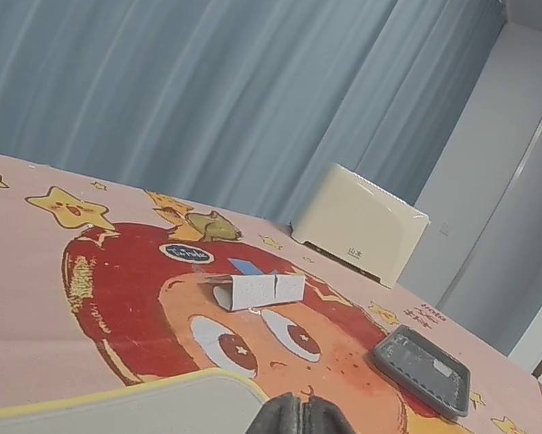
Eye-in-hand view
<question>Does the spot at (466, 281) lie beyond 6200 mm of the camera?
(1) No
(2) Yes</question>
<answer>1</answer>
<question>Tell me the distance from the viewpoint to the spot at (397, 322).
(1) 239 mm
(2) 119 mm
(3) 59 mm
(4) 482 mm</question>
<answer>4</answer>
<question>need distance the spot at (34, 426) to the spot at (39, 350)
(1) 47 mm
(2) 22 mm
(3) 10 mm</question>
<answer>1</answer>
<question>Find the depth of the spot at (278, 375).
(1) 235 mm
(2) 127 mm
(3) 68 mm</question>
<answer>1</answer>
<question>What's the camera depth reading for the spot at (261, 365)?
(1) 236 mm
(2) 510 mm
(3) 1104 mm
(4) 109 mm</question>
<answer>1</answer>
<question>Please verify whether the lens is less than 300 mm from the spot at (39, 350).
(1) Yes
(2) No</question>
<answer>1</answer>
